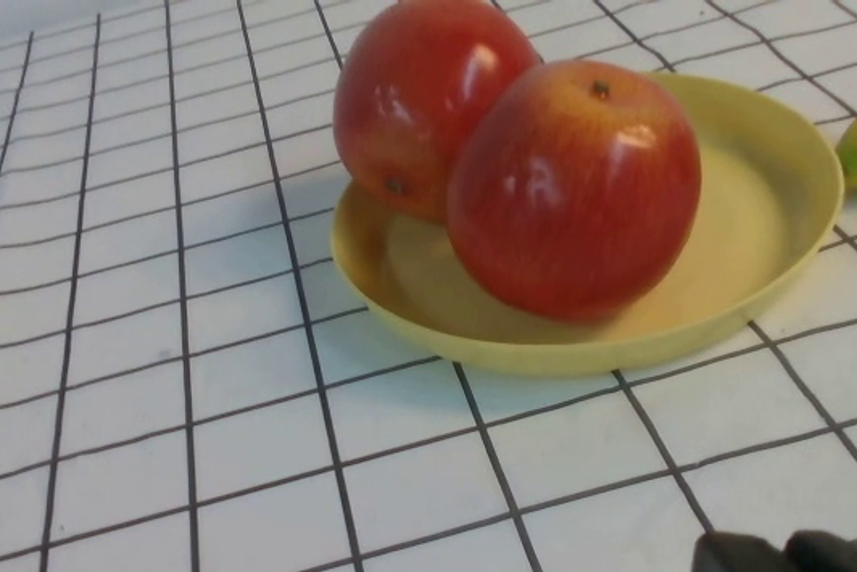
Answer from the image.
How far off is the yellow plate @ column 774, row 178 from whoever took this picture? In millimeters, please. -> Looks like 367 mm.
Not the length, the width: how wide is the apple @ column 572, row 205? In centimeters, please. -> 7.5 cm wide.
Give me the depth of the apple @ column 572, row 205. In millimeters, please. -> Approximately 290 mm.
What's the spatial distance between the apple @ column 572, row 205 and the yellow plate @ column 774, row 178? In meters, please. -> Close to 0.120 m.
